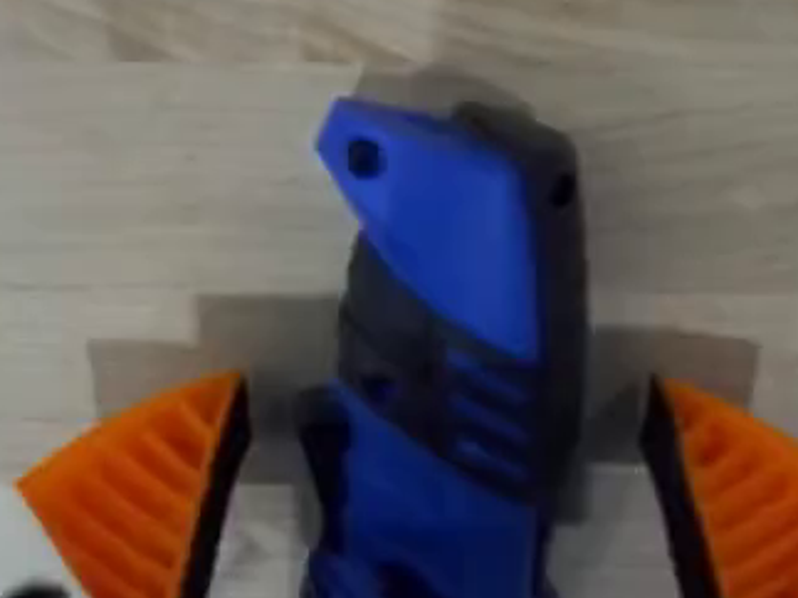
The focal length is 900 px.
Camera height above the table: 17.6 cm
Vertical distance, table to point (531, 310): 3.4 cm
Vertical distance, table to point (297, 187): 0.0 cm
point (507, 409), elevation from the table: 3.6 cm
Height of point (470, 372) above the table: 3.7 cm
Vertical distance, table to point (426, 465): 3.7 cm
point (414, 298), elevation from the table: 3.4 cm
